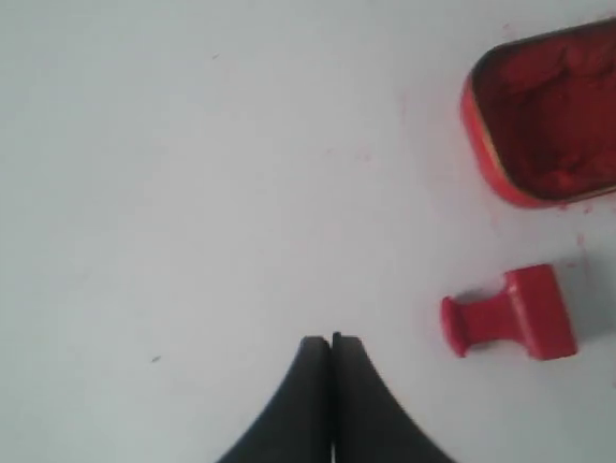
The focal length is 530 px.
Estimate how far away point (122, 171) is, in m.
0.260
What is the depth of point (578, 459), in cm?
24.2
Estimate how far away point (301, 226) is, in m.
0.258
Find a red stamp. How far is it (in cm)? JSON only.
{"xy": [512, 314], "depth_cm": 23.9}
